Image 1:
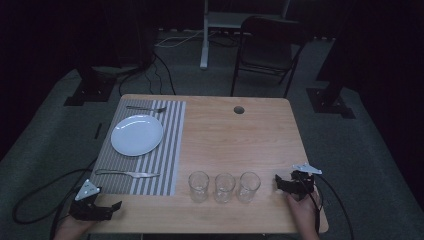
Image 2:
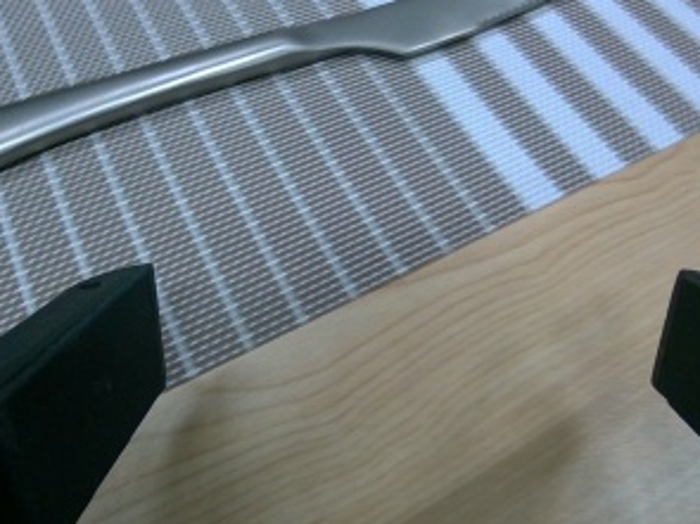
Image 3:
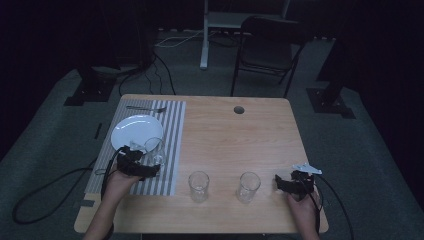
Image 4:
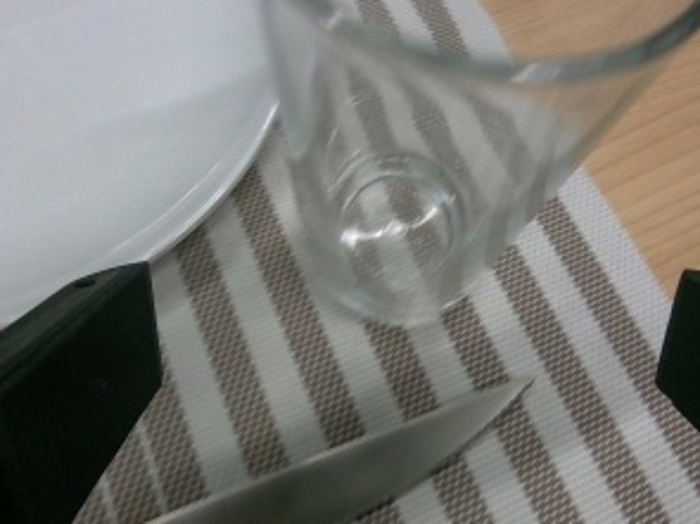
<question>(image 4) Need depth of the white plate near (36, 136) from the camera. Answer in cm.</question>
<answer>Close to 16.8 cm.</answer>
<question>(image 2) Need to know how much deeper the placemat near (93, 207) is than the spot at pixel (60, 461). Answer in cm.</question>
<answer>It's 6.3 cm farther away.</answer>
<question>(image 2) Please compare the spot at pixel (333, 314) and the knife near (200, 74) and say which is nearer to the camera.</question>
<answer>The spot at pixel (333, 314), it seems.</answer>
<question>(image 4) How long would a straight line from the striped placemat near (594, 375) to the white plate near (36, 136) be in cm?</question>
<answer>I get 19.1 cm.</answer>
